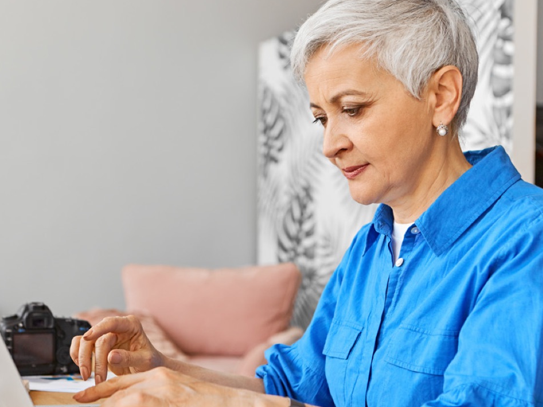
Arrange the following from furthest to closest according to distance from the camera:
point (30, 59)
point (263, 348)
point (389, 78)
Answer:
point (30, 59) > point (263, 348) > point (389, 78)

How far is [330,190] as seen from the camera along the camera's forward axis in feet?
11.6

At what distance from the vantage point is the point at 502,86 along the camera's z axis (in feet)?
8.18

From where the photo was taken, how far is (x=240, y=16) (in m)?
4.14

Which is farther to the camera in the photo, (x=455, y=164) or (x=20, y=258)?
(x=20, y=258)

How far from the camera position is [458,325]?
3.42ft

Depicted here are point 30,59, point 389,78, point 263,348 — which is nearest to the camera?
point 389,78

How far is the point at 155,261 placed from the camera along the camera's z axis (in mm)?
3994

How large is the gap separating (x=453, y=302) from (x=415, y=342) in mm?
91

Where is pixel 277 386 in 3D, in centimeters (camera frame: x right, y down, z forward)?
(1, 34, 139)

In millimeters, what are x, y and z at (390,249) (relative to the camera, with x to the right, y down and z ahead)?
(202, 77, 1280)

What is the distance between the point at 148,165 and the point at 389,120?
294 cm

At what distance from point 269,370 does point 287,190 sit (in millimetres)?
2512

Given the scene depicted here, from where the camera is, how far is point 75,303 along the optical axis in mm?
3839

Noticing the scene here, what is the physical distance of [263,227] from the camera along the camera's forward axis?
415 centimetres

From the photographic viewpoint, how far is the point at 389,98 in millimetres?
1147

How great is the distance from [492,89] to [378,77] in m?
1.51

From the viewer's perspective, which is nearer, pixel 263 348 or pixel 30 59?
pixel 263 348

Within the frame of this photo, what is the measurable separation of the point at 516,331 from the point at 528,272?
8cm

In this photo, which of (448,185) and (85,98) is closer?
(448,185)

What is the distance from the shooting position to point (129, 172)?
3.93 meters

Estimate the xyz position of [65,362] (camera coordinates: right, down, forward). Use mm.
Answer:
(-428, 330, 1561)

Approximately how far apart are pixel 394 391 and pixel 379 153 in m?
0.36
